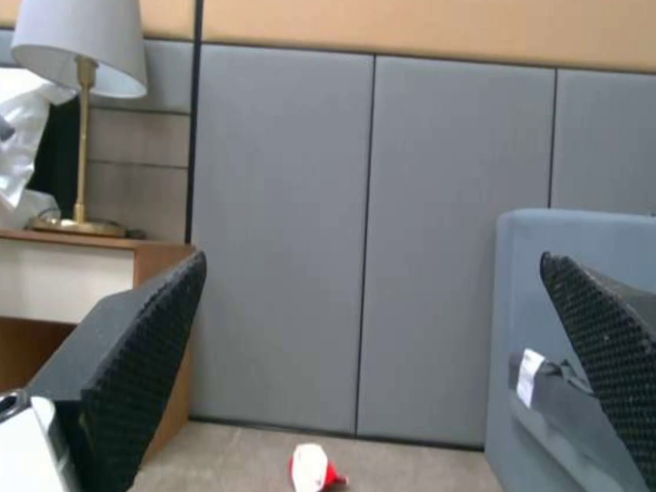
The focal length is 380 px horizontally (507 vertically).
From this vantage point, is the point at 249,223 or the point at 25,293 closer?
the point at 25,293

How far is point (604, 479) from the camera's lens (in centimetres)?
52.1

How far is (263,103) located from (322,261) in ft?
1.32

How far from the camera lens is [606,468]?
0.52m

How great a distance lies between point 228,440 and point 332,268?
48.2cm

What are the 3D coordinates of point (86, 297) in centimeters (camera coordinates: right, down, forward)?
(-56.3, 9.1, 89.6)

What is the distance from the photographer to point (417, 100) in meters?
1.11

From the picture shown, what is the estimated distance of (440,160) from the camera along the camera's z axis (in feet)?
3.62

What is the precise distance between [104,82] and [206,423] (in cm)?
82.3

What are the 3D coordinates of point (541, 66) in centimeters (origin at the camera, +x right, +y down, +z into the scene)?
(61.5, -38.8, 107.6)

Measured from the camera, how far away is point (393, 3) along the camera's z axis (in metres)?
1.11

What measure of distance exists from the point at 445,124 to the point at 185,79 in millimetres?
793

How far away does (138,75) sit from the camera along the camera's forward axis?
3.478 feet

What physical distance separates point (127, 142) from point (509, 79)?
1159mm

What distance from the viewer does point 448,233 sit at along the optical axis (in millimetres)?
1104

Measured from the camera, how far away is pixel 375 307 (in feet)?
3.72

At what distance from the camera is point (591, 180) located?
105.5cm

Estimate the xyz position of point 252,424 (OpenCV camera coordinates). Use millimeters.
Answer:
(-239, 421, 1186)

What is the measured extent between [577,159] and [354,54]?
26.79 inches
